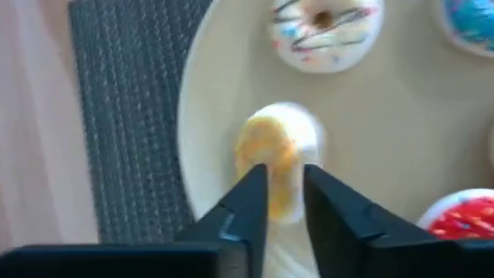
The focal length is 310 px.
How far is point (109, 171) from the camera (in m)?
0.185
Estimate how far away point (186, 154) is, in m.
0.147
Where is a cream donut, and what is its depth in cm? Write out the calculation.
Location: (329, 5)
Endpoints: (272, 18), (382, 18)
Span in pixels = 382 - 272 = 110 px
True span ≈ 4.7 cm
Distance from the camera = focal length * true span / span in pixels = 310 * 4.7 / 110 = 13.2 cm
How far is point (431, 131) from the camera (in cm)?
13.0
